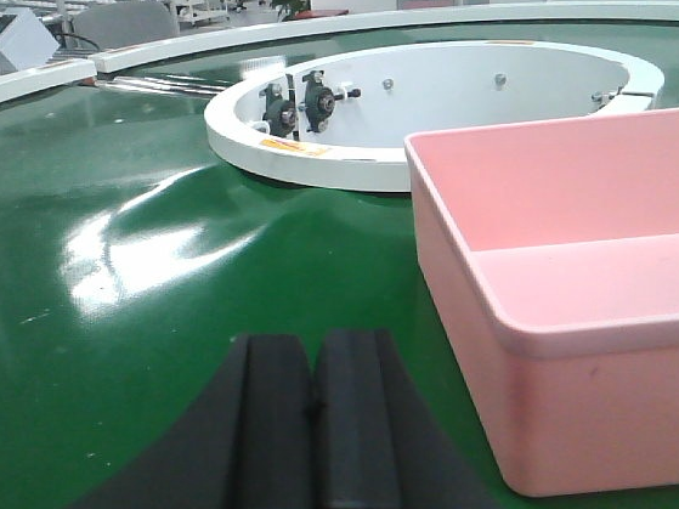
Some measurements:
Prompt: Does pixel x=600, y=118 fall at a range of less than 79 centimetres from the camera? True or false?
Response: true

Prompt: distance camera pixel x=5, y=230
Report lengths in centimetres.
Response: Approximately 57.4 centimetres.

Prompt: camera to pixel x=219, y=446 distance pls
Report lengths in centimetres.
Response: Somewhere near 8.6 centimetres.

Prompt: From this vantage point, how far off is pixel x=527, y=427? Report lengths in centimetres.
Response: It's 25.1 centimetres away.

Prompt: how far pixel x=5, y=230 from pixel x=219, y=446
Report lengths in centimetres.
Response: Close to 58.0 centimetres.

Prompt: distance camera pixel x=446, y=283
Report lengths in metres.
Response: 0.347 metres, roughly.

